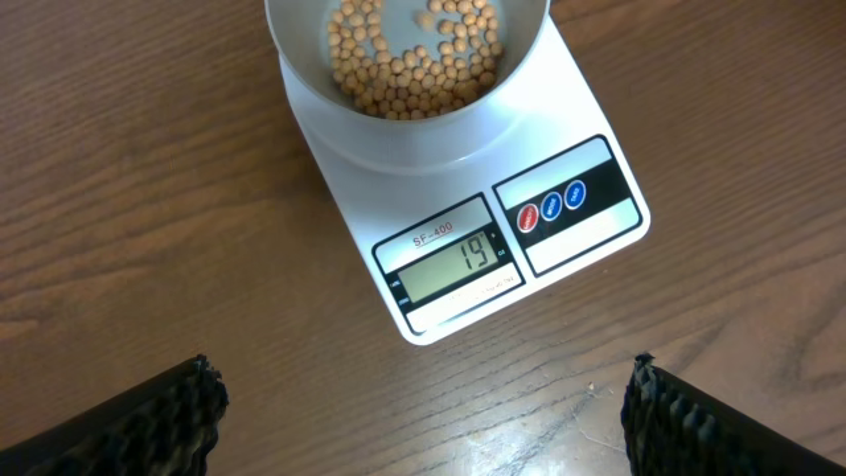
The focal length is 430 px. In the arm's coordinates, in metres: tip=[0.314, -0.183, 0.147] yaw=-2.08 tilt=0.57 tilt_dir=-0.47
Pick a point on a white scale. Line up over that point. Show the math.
White scale: at (477, 225)
Where the gripper would land: (430, 329)
Error right in the picture ≈ 0.025 m
Error up in the picture ≈ 0.056 m
Picture right, in the arm's axes = (cos(yaw), sin(yaw)) = (cos(-2.08), sin(-2.08)) = (-0.487, -0.873)
Picture up, in the arm's axes = (-sin(yaw), cos(yaw)) = (0.873, -0.487)
Move = error right × picture right + error up × picture up = 0.025 × (-0.487, -0.873) + 0.056 × (0.873, -0.487) = (0.037, -0.049) m
New position = tip + move = (0.314, -0.183) + (0.037, -0.049) = (0.351, -0.232) m
Distance to move = √(0.037² + (-0.049)²) = 0.061 m
Lined up before the move (within 0.02 m)? 0.061 ≥ 0.02, so no
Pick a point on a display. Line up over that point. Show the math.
Display: at (468, 257)
Where the gripper would land: (430, 329)
Error right in the picture ≈ 0.021 m
Error up in the picture ≈ 0.039 m
Picture right, in the arm's axes = (cos(yaw), sin(yaw)) = (cos(-2.08), sin(-2.08)) = (-0.487, -0.873)
Picture up, in the arm's axes = (-sin(yaw), cos(yaw)) = (0.873, -0.487)
Move = error right × picture right + error up × picture up = 0.021 × (-0.487, -0.873) + 0.039 × (0.873, -0.487) = (0.024, -0.037) m
New position = tip + move = (0.314, -0.183) + (0.024, -0.037) = (0.338, -0.220) m
Distance to move = √(0.024² + (-0.037)²) = 0.044 m
Lined up before the move (within 0.02 m)? 0.044 ≥ 0.02, so no
